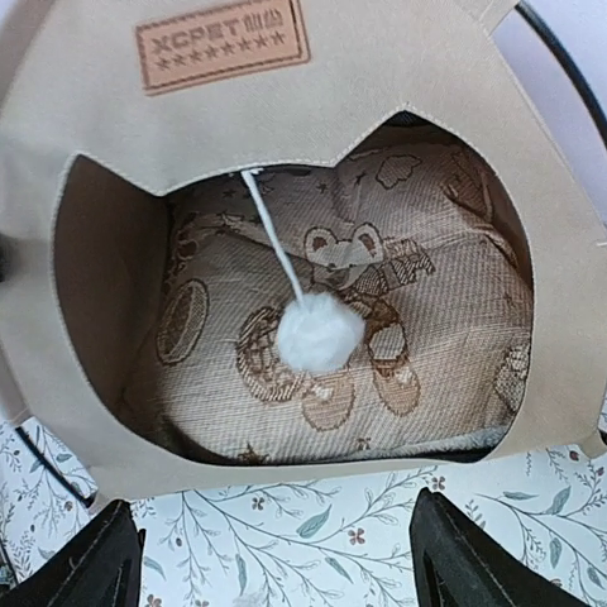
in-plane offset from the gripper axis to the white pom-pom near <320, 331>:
right 2.6 centimetres; down 2.5 centimetres
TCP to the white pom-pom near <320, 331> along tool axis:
13.9 centimetres
